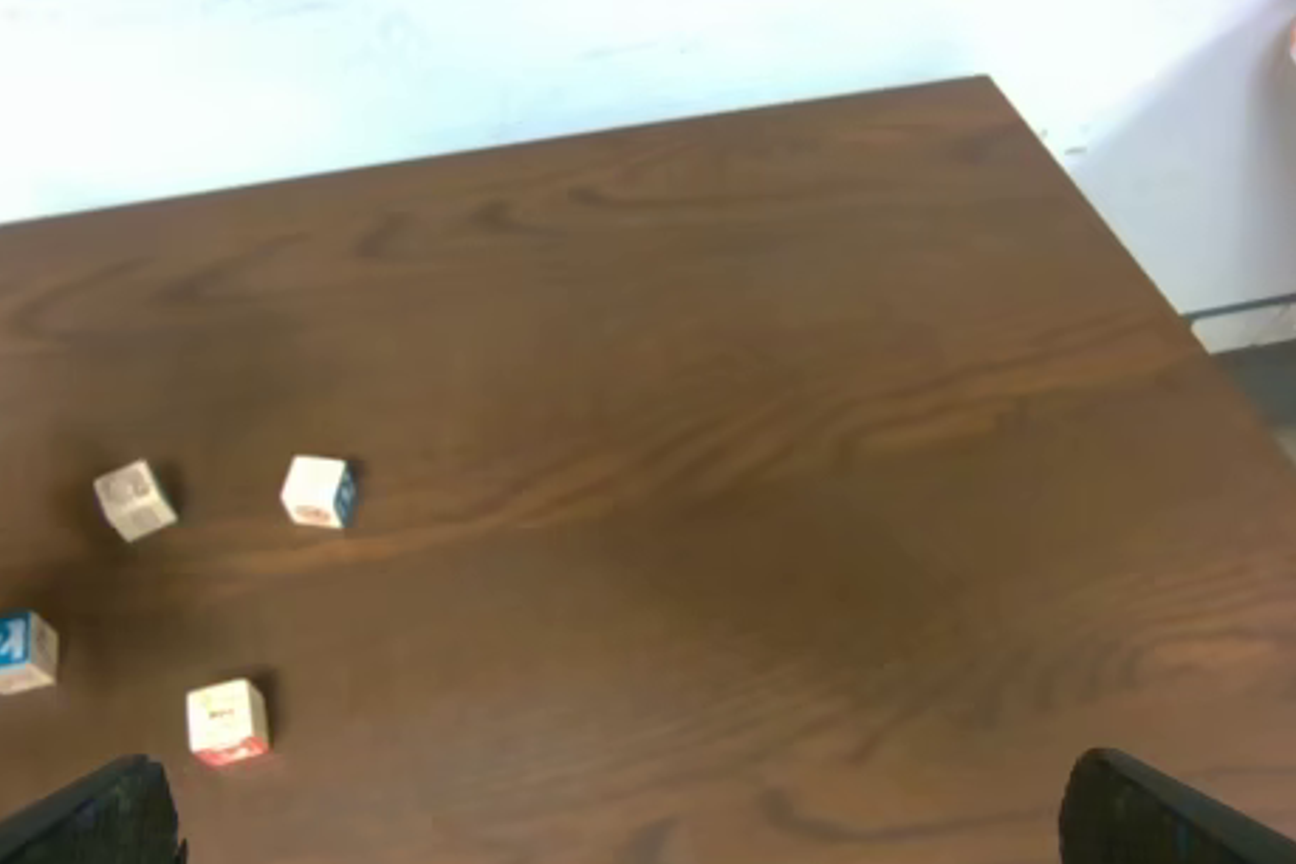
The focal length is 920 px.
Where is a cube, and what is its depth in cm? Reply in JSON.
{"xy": [12, 639], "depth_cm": 47.1}
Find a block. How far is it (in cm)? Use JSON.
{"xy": [227, 710], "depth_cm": 45.5}
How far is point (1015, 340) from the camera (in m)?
0.631
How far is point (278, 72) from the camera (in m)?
0.659
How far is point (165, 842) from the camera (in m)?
0.098
